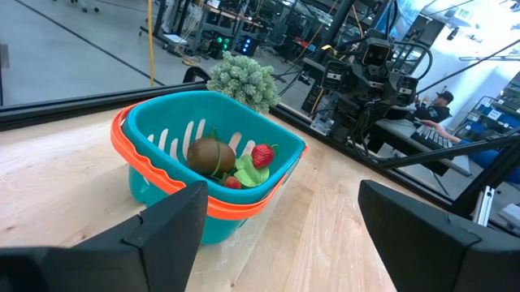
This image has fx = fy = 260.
Operator: How much is the width of the strawberry at (262, 154)? No need to be exact.
Robot: 3 centimetres
